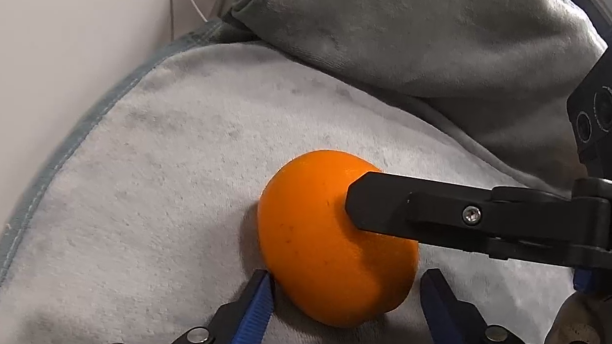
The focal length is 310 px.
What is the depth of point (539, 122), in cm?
29.0
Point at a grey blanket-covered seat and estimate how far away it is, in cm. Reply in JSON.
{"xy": [411, 38], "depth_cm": 23.1}
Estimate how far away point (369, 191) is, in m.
0.095
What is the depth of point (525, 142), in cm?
31.0
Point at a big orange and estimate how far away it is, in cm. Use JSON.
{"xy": [345, 274], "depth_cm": 10.1}
